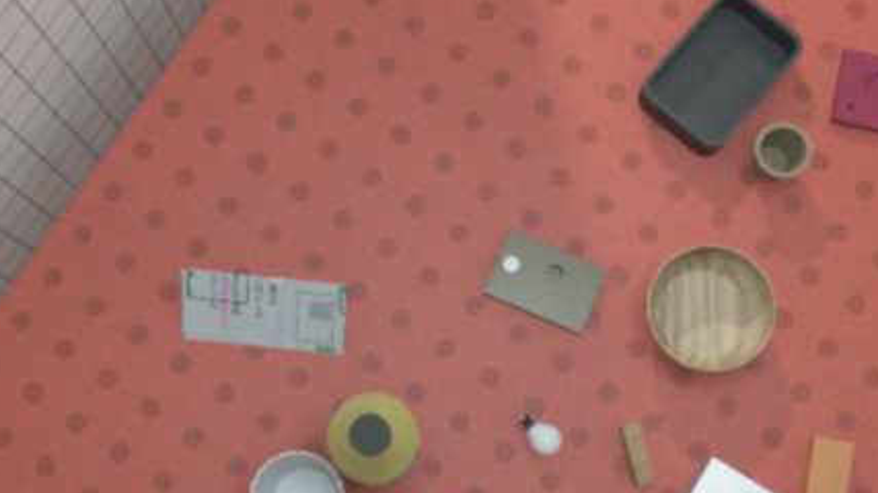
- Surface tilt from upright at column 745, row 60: 90 deg
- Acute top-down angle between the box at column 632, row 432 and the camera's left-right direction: 76 deg
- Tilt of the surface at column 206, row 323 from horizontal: 35 deg
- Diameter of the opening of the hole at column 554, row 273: 16 millimetres
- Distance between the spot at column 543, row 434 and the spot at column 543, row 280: 130 millimetres
